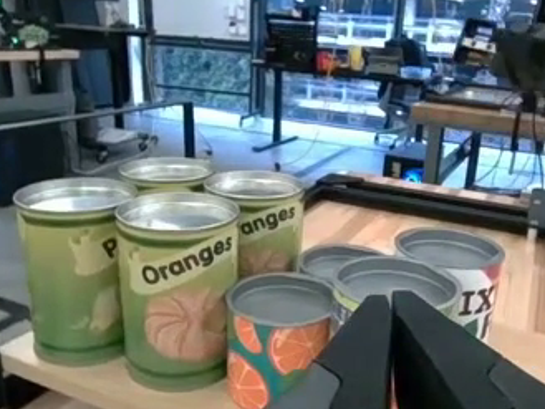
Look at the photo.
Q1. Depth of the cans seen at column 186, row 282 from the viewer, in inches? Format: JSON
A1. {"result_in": 11.5}

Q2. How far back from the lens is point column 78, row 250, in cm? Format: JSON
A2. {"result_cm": 31.4}

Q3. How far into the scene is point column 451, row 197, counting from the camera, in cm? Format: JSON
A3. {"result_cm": 80.1}

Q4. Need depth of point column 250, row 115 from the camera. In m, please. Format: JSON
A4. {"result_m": 4.976}

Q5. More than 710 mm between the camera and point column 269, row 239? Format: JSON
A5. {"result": false}

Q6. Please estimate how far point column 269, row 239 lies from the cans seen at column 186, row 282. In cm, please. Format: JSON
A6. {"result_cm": 7.6}

